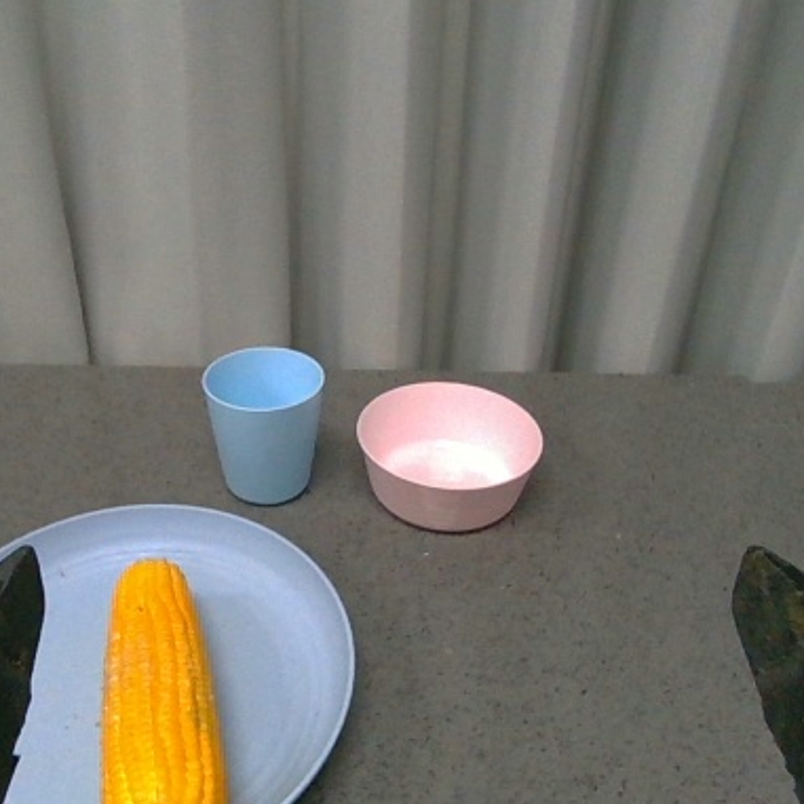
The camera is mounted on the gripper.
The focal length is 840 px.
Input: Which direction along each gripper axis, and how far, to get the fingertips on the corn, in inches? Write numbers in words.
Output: Three inches to the left, nine inches down, six inches forward.
